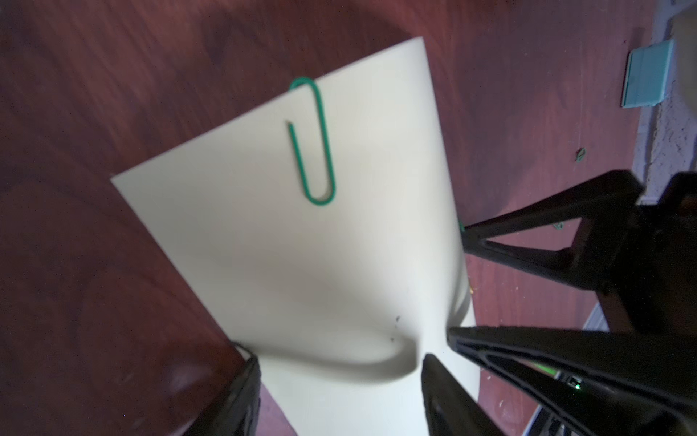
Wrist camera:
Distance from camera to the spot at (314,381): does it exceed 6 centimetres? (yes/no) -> yes
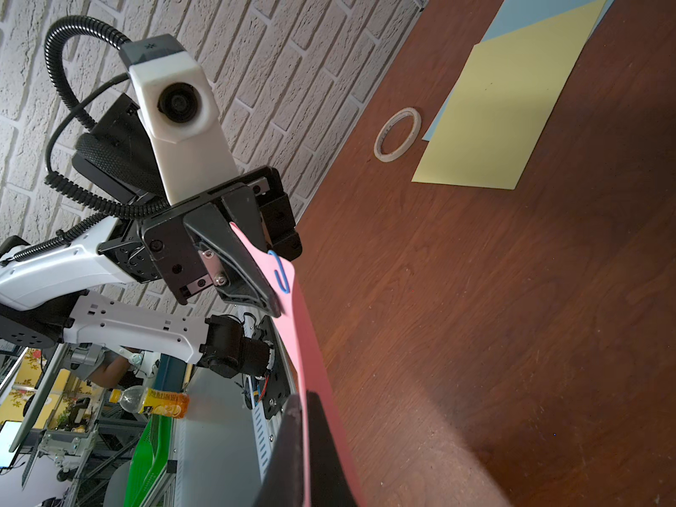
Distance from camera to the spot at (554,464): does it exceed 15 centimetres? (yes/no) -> yes
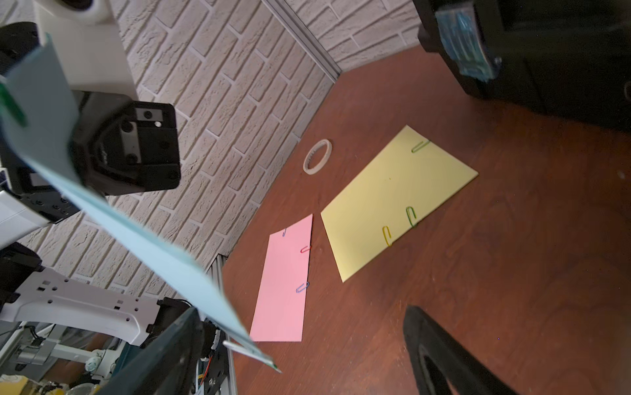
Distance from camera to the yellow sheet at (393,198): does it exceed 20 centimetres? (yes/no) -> yes
